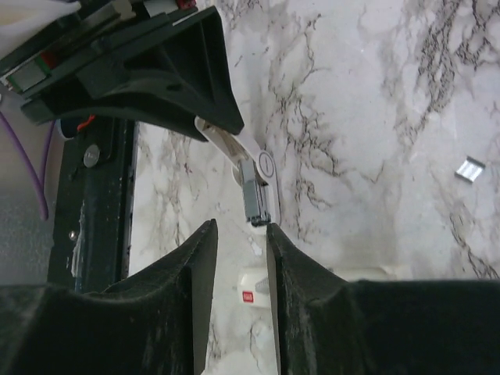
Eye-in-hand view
Input: Judging by the image, how wide do you think the loose staple strip is?
Output: About 0.5 in across.
Input: What depth would a depth sensor at the camera report for the loose staple strip?
Output: It's roughly 7.6 in from the lens.
